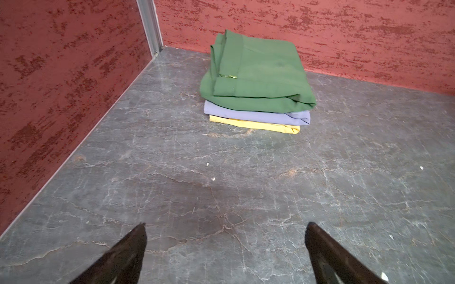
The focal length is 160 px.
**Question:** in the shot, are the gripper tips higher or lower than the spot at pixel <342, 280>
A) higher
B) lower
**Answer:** A

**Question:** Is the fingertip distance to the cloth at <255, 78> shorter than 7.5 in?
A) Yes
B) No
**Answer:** B

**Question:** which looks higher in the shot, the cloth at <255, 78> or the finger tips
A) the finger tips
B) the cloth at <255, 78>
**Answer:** B

